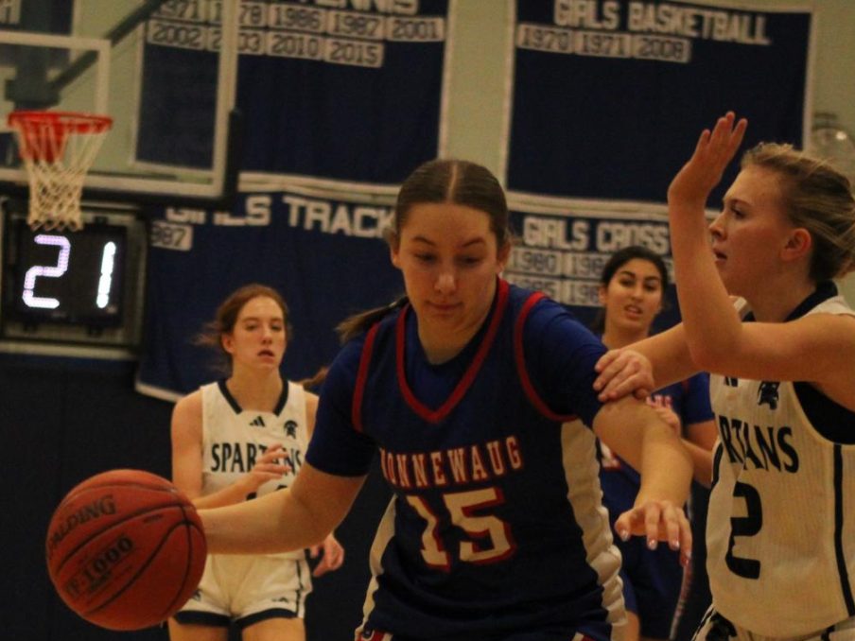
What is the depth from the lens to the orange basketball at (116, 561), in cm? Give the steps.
Opposite edges: (125, 469), (125, 632)
True size across the view ≈ 28.2 cm
Size in the image = 632 - 469 = 163 px
Focal length ≈ 3930 px
Distance = focal length × true size / size in the image = 3930 × 28.2 / 163 = 679.9 cm
